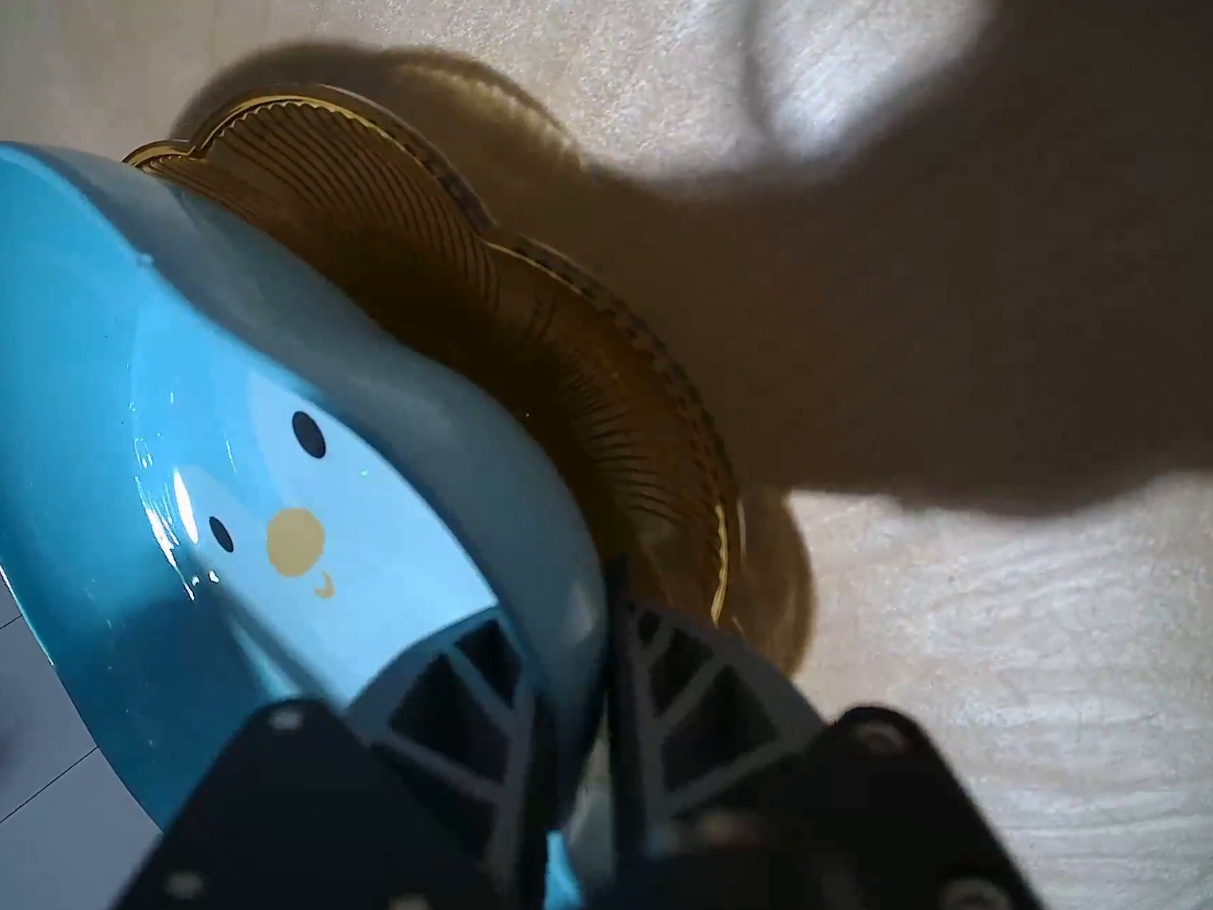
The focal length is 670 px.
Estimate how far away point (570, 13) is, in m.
0.122
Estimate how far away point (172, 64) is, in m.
0.177
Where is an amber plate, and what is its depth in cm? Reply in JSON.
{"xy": [317, 166], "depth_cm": 14.7}
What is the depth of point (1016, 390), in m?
0.112
